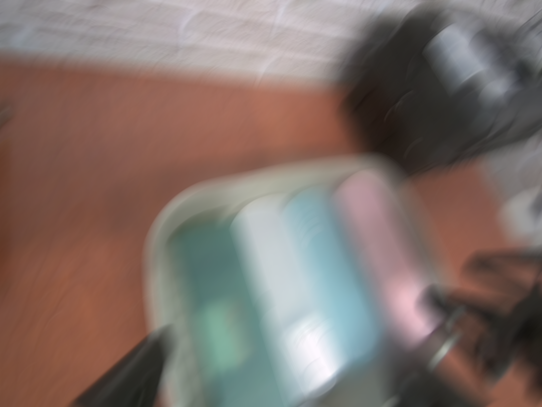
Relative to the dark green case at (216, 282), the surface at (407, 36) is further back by 8 cm.
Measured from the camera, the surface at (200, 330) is 22 cm away.
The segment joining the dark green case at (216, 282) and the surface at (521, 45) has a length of 64 cm.
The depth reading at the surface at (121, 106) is 31 cm.
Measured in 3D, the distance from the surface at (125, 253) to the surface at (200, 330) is 11 cm.
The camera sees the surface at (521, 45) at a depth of 40 cm.
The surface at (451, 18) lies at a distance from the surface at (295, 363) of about 48 cm.
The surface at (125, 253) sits 25 cm from the camera.
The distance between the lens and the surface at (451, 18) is 32 cm.
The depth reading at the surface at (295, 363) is 25 cm.
